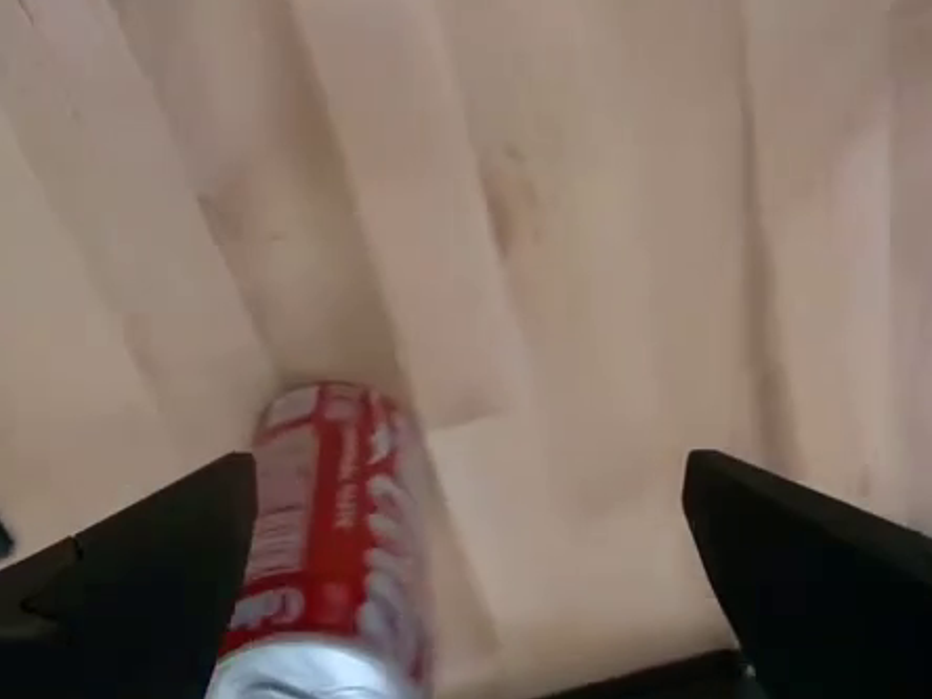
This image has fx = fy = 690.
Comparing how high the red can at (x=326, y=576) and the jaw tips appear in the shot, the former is lower.
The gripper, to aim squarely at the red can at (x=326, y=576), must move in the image down.
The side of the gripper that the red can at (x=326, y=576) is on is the left.
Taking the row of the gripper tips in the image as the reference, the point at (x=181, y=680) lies below it.
